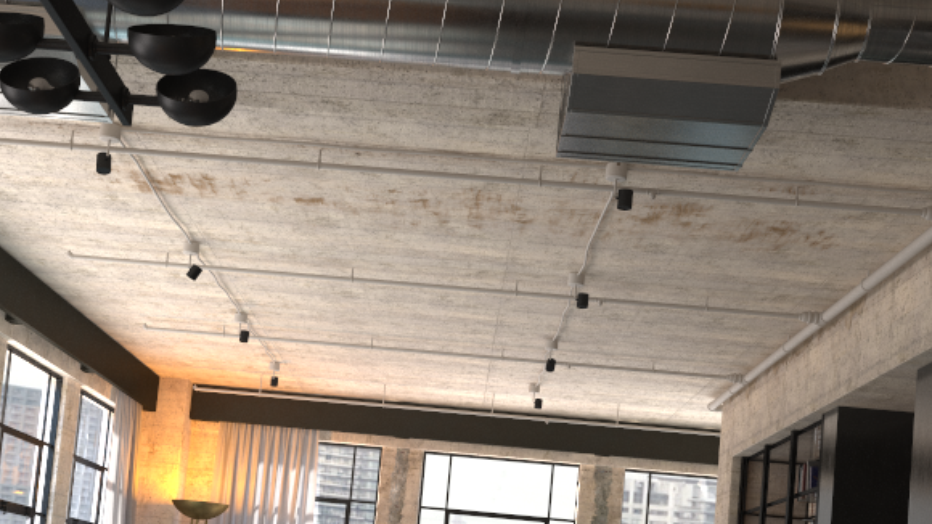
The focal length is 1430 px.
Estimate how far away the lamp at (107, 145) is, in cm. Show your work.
Endpoints: (113, 122), (106, 174)
Real size ≈ 26.9 cm
Size in the image = √((113 − 106)² + (174 − 122)²) = 52 px
Depth = focal length × real size / size in the image = 1430 × 26.9 / 52 = 739.8 cm
